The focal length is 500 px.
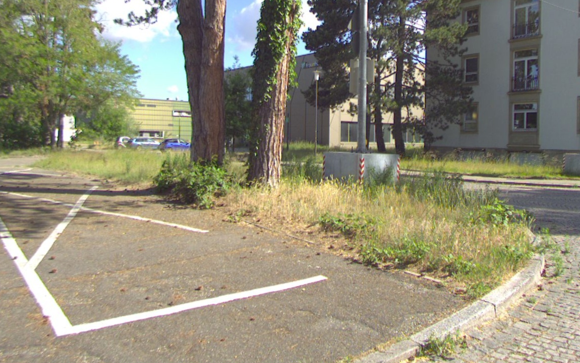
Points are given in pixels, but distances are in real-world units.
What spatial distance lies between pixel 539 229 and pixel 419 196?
2.20m

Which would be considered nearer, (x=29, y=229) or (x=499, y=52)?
(x=29, y=229)

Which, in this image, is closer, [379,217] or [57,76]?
[379,217]

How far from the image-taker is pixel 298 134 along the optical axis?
53.7m

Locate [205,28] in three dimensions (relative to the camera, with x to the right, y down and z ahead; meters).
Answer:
(-1.74, -3.04, 10.12)

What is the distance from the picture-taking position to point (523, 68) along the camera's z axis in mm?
35079

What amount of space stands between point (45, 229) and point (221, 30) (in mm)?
5144

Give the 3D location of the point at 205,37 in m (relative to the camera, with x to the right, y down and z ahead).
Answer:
(-1.75, -2.87, 10.19)

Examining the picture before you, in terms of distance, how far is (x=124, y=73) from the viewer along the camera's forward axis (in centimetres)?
3764

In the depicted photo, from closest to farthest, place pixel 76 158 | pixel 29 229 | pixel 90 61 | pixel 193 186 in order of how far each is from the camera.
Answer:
pixel 29 229, pixel 193 186, pixel 76 158, pixel 90 61

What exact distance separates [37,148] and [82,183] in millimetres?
25932

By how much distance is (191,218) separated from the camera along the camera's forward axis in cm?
817

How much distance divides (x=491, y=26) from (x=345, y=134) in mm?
33370

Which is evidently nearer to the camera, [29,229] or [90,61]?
[29,229]

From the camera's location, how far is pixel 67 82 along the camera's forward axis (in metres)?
35.8

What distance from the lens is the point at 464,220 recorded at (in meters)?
7.58

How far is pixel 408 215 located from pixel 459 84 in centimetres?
2761

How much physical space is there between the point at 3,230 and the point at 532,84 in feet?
120

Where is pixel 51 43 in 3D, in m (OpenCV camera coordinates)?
(-19.06, -10.62, 39.45)

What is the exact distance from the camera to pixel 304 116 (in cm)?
5268

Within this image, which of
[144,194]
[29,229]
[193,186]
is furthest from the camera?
[144,194]

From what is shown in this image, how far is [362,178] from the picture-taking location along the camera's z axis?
36.1 feet

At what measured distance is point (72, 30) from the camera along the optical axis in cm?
3388
